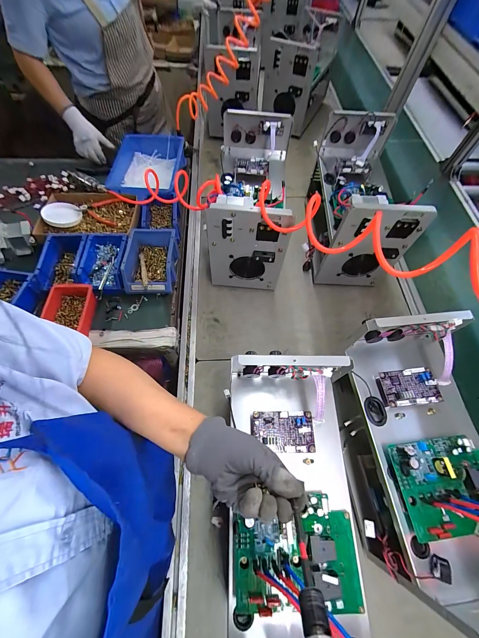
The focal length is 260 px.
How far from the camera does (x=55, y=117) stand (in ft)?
6.658

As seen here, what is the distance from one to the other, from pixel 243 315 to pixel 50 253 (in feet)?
1.832

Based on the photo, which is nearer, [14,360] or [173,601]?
[14,360]

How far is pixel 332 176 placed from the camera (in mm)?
714

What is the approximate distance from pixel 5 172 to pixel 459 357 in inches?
65.74

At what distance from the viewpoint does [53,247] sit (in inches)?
28.17

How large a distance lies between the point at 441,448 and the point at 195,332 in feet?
1.824

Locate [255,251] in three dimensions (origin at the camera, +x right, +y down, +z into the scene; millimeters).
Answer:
(38, -156, 600)

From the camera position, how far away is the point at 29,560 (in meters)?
0.171

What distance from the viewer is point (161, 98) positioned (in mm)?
1092

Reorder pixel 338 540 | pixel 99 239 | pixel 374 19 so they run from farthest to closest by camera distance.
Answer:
pixel 374 19 → pixel 99 239 → pixel 338 540

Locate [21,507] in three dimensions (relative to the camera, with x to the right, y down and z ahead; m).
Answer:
(-0.149, 0.129, 0.178)

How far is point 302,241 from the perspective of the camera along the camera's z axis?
0.726 m

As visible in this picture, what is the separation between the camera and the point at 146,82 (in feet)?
3.275

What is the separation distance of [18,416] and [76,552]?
120 mm

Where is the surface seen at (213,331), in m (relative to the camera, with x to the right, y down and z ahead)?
(-0.069, 0.034, 0.695)

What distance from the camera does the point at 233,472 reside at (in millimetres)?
297

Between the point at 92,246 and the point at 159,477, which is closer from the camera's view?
the point at 159,477

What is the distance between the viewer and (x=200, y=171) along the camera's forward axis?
1.044 metres

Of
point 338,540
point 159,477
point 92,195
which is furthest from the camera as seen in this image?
point 92,195

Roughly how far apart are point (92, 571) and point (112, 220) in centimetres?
78.8

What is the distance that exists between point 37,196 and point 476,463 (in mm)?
1306
